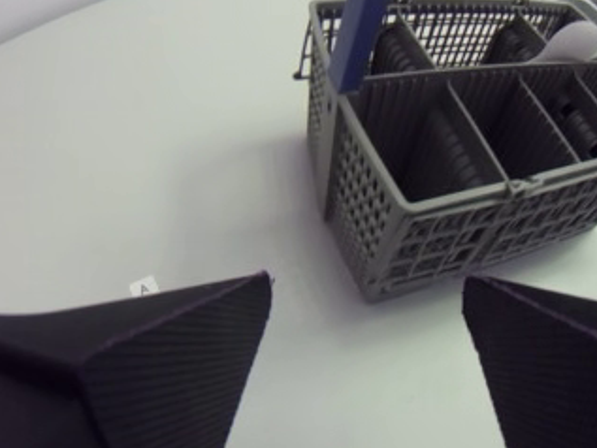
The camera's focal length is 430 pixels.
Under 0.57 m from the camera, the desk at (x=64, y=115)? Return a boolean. true
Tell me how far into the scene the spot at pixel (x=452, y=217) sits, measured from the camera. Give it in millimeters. 176 mm
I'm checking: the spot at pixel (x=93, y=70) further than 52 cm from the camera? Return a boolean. false
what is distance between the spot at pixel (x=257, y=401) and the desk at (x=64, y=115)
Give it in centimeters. 28.7 cm
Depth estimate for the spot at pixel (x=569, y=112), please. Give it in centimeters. 23.2 cm
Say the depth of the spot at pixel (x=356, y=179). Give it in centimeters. 20.4 cm
